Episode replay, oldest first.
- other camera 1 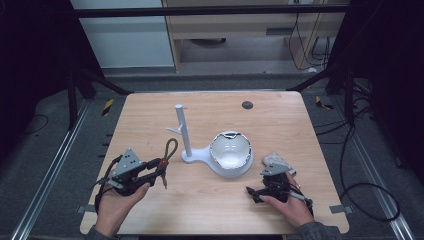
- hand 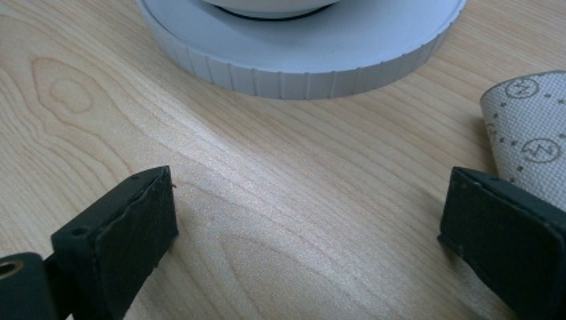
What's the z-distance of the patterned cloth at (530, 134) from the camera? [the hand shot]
around 0.089 meters
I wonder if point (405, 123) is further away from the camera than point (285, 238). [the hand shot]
yes
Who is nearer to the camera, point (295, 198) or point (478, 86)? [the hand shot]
point (295, 198)
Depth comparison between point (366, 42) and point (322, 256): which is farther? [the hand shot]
point (366, 42)
